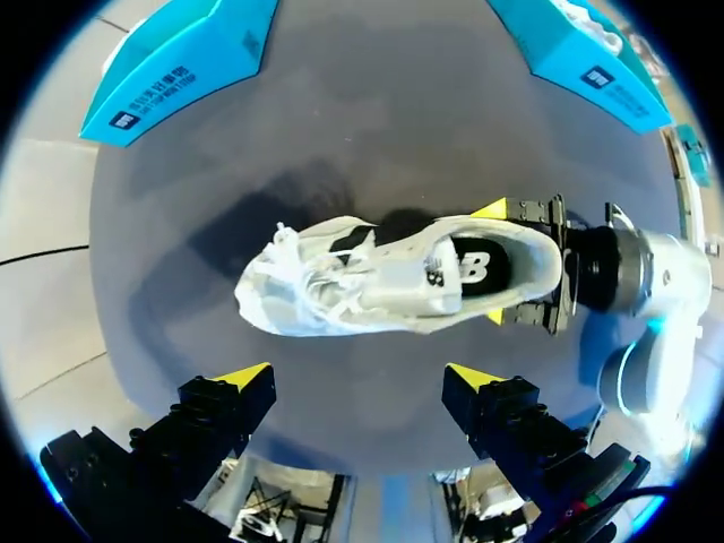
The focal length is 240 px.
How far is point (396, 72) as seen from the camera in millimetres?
213

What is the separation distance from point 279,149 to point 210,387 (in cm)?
26.1

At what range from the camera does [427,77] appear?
0.691 ft

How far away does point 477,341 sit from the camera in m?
0.25

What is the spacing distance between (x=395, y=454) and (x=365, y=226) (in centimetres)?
33.0

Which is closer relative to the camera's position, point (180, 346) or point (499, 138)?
point (499, 138)

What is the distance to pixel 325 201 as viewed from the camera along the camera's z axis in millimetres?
247

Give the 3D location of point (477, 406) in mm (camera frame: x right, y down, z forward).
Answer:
(43, 47, 70)

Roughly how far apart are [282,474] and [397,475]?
1716 millimetres

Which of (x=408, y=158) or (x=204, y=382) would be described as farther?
(x=408, y=158)

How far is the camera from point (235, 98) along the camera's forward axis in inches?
9.18

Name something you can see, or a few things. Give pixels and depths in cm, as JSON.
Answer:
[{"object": "sneaker", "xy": [385, 277], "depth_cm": 15.7}]

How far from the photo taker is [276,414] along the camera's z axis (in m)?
0.30

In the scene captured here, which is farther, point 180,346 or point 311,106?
point 180,346

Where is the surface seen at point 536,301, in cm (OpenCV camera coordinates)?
(17.2, 2.4, 18.6)

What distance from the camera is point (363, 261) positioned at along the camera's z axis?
0.544 ft

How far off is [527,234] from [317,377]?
10.74 inches

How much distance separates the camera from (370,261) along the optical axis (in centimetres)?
16.2
